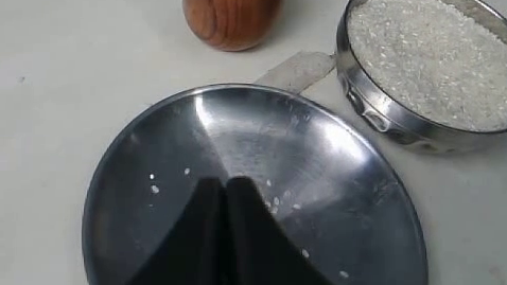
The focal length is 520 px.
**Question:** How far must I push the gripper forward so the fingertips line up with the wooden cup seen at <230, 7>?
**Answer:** Still 24.7 cm.

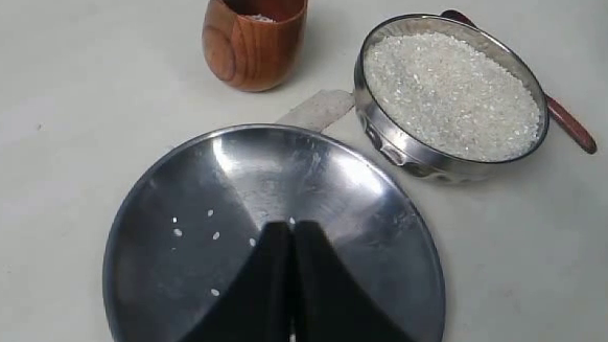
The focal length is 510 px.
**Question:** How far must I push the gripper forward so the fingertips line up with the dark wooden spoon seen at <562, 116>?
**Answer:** Still 31.9 cm.

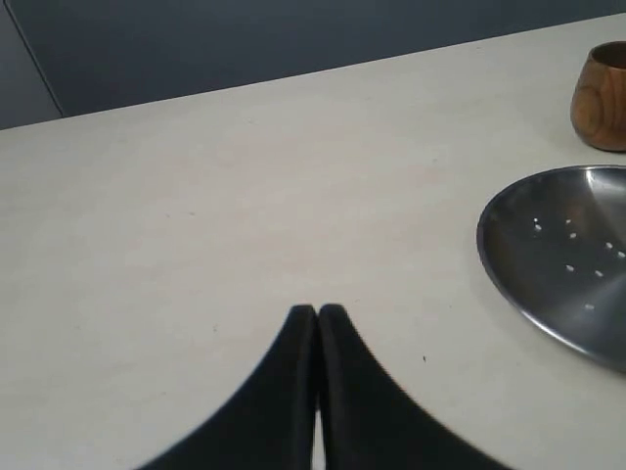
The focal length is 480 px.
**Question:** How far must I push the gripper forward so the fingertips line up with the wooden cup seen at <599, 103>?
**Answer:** Still 30.3 cm.

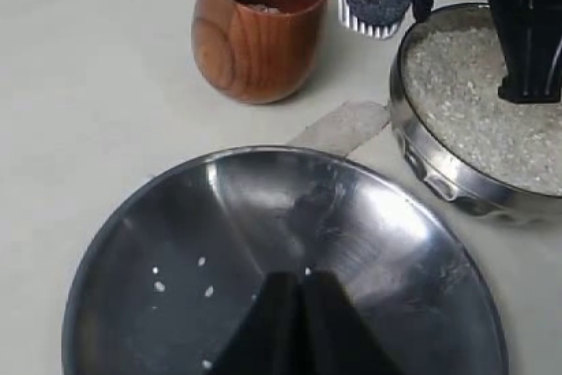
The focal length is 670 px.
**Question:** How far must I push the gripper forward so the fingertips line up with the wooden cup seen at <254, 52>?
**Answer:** Still 24.7 cm.

